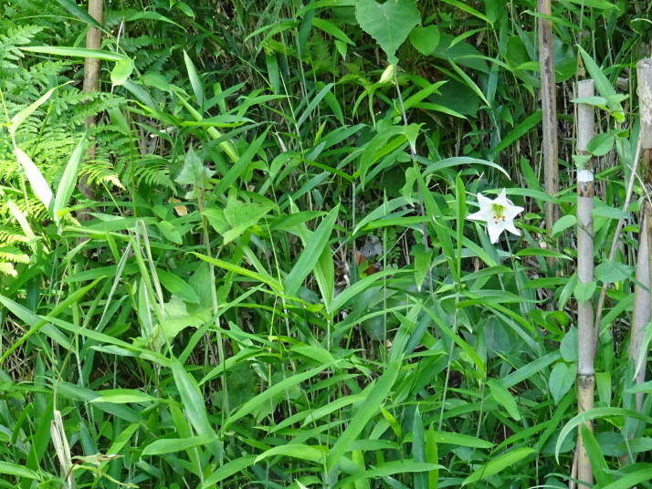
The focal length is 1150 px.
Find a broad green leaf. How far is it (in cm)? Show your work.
Location: (363, 413)
Edges: (327, 468), (399, 360)
Size in pixels = sqrt((399 - 327)^2 + (468 - 360)^2) = 130 px
Real size: about 22.2 cm
Distance from the camera = focal length * real size / size in pixels = 1150 * 22.2 / 130 = 196.4 cm
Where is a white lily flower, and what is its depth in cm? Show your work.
Location: (497, 214)
Edges: (477, 200), (519, 230)
Size in pixels = sqrt((519 - 477)^2 + (230 - 200)^2) = 52 px
Real size: about 10.4 cm
Distance from the camera = focal length * real size / size in pixels = 1150 * 10.4 / 52 = 230.0 cm
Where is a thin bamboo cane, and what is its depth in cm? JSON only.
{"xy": [583, 277], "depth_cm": 195.8}
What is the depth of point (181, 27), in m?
2.91
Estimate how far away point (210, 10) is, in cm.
300.2
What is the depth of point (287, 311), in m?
2.33
